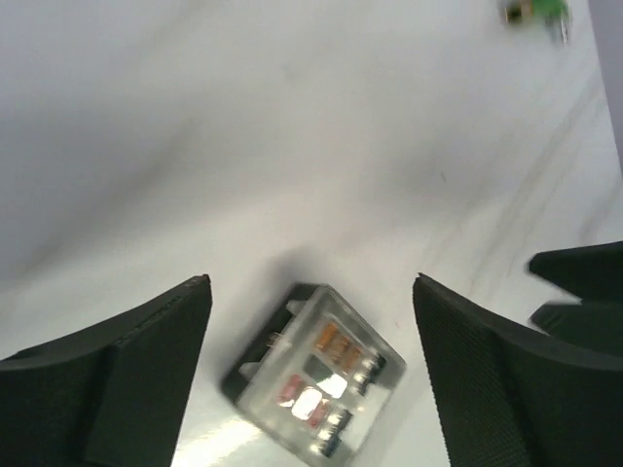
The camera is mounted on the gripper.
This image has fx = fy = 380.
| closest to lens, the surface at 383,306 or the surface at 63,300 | The surface at 63,300. |
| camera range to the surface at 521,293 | 37.6 cm. |
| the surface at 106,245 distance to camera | 18.4 cm. |
